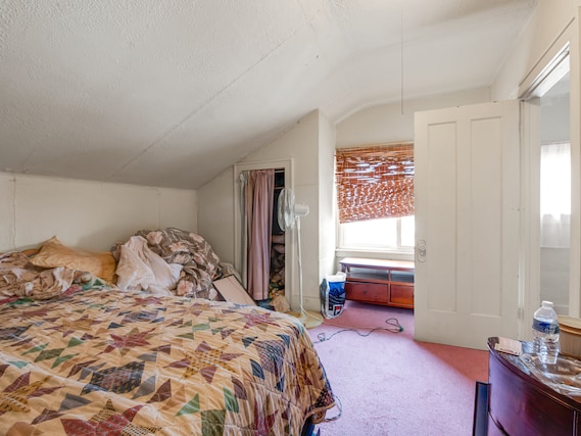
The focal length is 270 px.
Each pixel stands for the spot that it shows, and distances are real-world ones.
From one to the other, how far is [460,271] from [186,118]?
2.78 meters

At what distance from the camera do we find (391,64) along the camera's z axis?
2680 millimetres

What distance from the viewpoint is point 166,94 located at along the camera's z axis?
2.08 metres

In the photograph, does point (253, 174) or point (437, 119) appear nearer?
point (437, 119)

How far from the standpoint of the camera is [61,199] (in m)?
2.58

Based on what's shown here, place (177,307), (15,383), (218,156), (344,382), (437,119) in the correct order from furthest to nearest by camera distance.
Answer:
(218,156)
(437,119)
(344,382)
(177,307)
(15,383)

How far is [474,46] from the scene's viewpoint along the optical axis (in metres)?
2.36

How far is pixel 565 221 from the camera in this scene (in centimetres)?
256

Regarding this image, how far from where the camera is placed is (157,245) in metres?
2.97

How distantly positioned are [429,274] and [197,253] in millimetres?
2498

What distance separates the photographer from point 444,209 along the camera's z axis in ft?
7.88

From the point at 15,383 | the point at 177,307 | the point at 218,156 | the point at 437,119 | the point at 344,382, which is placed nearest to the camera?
the point at 15,383

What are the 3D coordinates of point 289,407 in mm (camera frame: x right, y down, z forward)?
(-2, 788, 1124)

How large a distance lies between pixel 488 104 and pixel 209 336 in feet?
9.09

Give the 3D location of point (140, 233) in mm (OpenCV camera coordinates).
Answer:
(-1641, 170, 3061)

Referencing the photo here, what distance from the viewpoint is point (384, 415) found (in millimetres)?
1628

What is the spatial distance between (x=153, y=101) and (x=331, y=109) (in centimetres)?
210

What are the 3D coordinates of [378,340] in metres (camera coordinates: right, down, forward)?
(0.85, 1.18, 2.57)

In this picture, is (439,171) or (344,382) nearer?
(344,382)

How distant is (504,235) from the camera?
2197 mm

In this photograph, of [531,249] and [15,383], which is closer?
[15,383]

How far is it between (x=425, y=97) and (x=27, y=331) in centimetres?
417

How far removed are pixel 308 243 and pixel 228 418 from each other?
254 centimetres
